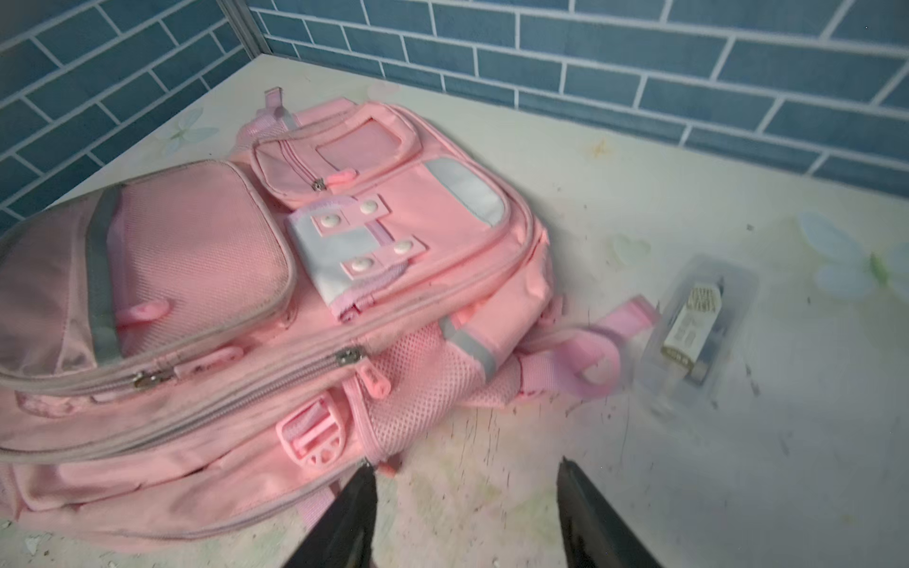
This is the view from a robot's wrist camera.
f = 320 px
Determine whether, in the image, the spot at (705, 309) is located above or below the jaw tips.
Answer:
Above.
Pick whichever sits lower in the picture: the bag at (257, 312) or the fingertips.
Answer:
The fingertips.
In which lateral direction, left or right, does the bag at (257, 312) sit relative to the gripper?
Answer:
Left.
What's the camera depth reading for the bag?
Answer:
19.1 cm.
